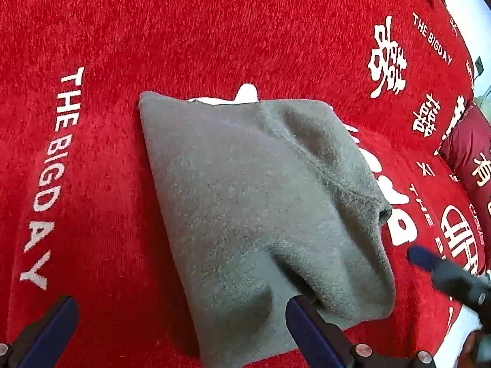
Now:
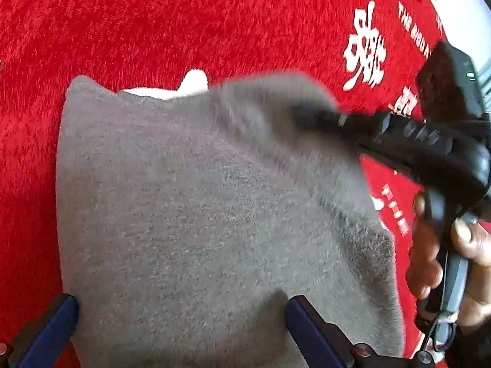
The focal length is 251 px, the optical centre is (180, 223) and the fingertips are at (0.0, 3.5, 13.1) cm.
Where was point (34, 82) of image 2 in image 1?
[115, 87]
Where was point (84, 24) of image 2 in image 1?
[158, 42]
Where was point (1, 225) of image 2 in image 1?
[102, 193]
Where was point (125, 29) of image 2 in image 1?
[191, 48]
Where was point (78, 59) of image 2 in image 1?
[153, 71]
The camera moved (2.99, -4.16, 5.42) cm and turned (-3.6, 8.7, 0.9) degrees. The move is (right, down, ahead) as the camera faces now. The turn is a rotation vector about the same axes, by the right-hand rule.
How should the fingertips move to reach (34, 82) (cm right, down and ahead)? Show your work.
Same point in image 1: (115, 87)
Lens distortion: too large to triangulate
Estimated depth ≈ 21.0 cm
Right of the camera ≈ -16.3 cm
Down from the camera ≈ -15.7 cm
Offset = (right, down, depth) − fingertips = (-16.3, -15.7, 21.0) − (0.0, 3.5, 13.1) = (-16.3, -19.2, 7.9) cm
Is that point where the fingertips would close? no
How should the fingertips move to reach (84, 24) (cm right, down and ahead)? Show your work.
Same point in image 1: (158, 42)
Lens distortion: too large to triangulate
Estimated depth ≈ 18.6 cm
Right of the camera ≈ -10.2 cm
Down from the camera ≈ -20.8 cm
Offset = (right, down, depth) − fingertips = (-10.2, -20.8, 18.6) − (0.0, 3.5, 13.1) = (-10.2, -24.3, 5.5) cm
Is that point where the fingertips would close? no
